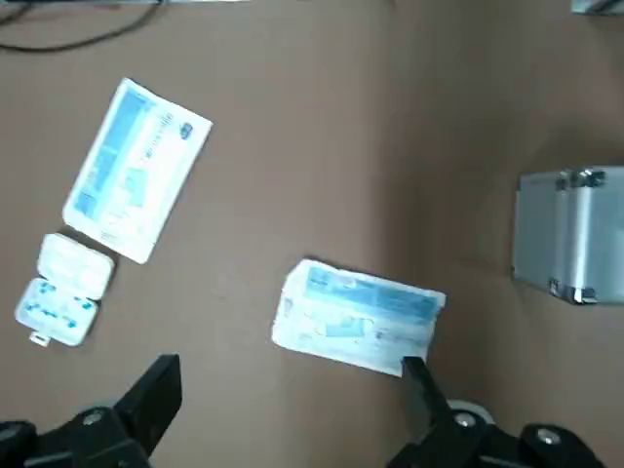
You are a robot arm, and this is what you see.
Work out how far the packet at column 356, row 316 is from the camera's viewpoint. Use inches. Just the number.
22.8

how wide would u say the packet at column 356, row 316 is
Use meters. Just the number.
0.143

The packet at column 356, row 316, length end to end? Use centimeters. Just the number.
24.3

